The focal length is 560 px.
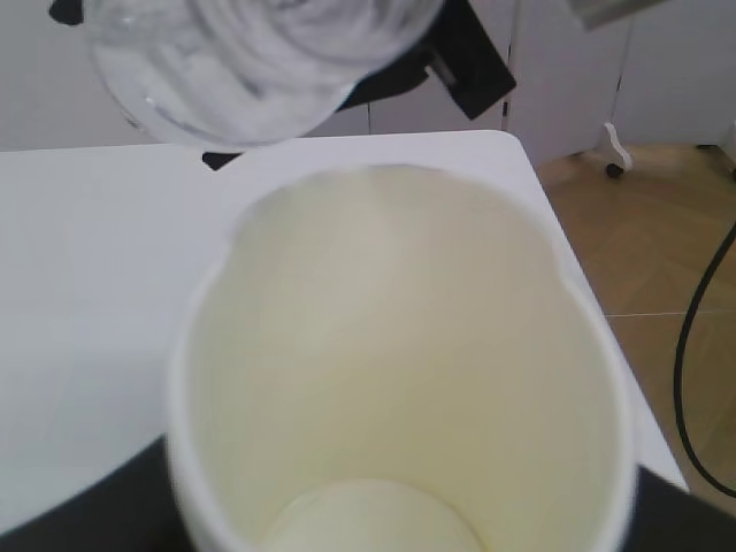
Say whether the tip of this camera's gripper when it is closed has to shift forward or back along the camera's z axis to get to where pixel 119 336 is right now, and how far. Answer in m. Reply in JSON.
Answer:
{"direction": "forward", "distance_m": 0.222}

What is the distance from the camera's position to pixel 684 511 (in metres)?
0.07

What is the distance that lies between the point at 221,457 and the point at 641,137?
207.5cm

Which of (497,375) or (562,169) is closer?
(497,375)

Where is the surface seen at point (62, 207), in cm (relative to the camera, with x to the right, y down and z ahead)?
(-25.1, -4.1, 46.8)

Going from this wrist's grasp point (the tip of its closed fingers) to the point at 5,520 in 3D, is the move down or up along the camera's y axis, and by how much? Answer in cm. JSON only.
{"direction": "down", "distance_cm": 8.5}

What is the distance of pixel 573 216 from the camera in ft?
5.50

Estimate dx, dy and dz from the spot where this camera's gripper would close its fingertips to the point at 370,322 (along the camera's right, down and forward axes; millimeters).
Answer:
(-2, -18, 2)

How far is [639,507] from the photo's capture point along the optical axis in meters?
0.07

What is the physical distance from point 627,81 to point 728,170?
45.6 centimetres

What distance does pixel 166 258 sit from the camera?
0.41 metres

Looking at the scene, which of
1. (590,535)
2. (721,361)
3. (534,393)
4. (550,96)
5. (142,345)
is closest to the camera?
(590,535)

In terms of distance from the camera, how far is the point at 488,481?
0.374ft

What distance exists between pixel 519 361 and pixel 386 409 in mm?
40

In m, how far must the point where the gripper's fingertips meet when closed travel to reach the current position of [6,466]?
0.24

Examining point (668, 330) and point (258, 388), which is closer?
point (258, 388)

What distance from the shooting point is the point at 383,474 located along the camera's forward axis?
13.9cm

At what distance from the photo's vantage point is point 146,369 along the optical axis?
320mm

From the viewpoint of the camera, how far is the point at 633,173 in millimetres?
1855

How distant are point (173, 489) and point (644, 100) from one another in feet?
6.62

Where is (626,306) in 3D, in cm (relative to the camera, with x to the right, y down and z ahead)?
(61.9, 11.8, 136.7)

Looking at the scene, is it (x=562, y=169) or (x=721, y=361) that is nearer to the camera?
(x=721, y=361)

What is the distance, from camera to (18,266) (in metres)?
0.41

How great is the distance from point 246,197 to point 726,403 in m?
1.11

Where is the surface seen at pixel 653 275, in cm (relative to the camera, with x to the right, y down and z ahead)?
(72.9, 4.6, 145.6)

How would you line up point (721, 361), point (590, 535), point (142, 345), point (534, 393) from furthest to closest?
point (721, 361), point (142, 345), point (534, 393), point (590, 535)

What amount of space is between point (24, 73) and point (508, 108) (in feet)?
4.38
